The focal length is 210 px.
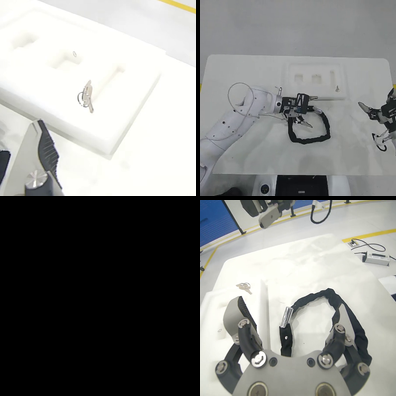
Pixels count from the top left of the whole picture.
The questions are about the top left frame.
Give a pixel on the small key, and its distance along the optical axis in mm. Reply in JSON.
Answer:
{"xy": [86, 94], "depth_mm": 275}

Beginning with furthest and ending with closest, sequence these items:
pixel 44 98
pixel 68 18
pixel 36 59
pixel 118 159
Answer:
pixel 68 18
pixel 36 59
pixel 44 98
pixel 118 159

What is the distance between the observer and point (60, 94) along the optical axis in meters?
0.330

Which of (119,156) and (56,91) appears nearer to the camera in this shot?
(119,156)

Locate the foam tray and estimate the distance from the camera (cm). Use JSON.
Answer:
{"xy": [31, 29], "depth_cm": 43.5}

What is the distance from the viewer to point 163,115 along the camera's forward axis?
1.084ft

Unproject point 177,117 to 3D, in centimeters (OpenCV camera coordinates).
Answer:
(12.4, 3.2, 32.5)

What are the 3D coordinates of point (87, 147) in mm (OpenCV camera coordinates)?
(-16, 71, 306)

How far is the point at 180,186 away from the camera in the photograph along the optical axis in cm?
25.9

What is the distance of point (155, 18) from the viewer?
5.526ft

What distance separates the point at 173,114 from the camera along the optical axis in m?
0.328

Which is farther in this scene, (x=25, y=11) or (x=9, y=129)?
(x=25, y=11)

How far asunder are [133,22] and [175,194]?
157.4cm

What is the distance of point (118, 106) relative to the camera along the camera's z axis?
0.307 meters

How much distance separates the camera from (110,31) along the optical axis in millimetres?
411

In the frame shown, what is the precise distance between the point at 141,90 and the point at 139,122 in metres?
0.052

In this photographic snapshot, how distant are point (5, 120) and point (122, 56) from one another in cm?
20.3

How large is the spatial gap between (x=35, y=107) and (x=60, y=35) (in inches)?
6.32

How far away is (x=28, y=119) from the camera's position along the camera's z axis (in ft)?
1.141
